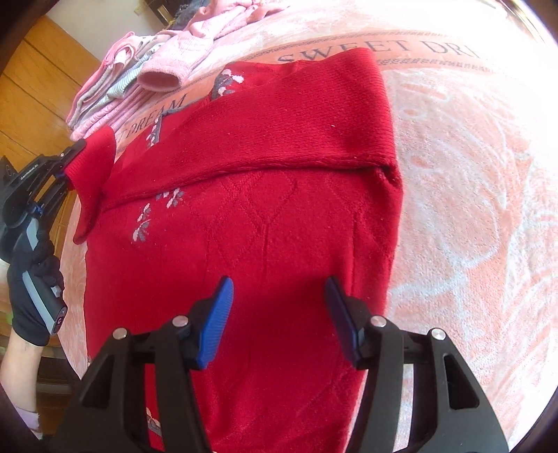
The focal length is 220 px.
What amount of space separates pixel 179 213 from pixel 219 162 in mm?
62

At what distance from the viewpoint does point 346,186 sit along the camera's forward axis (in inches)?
5.41

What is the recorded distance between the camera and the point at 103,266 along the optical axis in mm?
227

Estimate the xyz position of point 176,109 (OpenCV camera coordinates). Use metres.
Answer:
(-0.169, -0.196, 0.281)

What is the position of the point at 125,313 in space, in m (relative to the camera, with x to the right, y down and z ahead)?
(-0.175, 0.095, 0.180)

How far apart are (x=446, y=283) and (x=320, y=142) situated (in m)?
0.133

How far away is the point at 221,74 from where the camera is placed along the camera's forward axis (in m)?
0.206

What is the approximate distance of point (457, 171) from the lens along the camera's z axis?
11.0 centimetres

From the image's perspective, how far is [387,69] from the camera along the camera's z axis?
0.523 feet

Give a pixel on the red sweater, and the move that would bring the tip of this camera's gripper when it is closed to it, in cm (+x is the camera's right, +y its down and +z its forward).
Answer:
(265, 222), offset (-1.1, -4.1, 2.1)

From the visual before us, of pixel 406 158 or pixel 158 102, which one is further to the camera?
pixel 158 102

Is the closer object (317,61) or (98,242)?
(317,61)

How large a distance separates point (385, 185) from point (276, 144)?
0.090m

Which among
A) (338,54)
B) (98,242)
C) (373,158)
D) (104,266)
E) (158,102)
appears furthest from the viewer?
(158,102)

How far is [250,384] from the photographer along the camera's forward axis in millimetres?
116

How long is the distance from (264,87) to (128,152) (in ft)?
1.002

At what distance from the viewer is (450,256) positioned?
100 mm

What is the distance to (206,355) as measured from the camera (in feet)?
0.223
